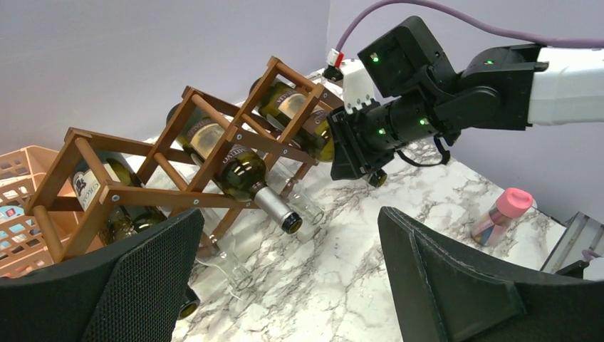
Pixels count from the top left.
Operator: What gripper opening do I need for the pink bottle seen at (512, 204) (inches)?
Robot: It's about 1.6 inches across.
